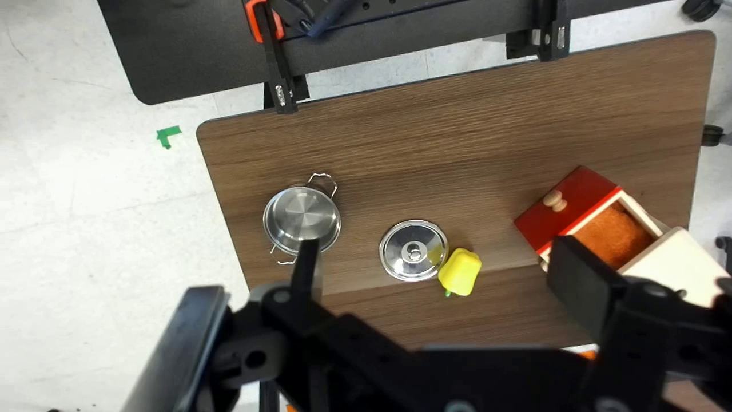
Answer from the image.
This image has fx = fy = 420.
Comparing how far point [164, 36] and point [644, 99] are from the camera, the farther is point [644, 99].
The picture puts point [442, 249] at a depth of 59 cm.
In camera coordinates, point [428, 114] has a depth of 52 cm.
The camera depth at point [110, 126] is 126 cm.
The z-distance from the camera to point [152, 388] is 8 cm.
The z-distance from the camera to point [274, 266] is 61 cm.
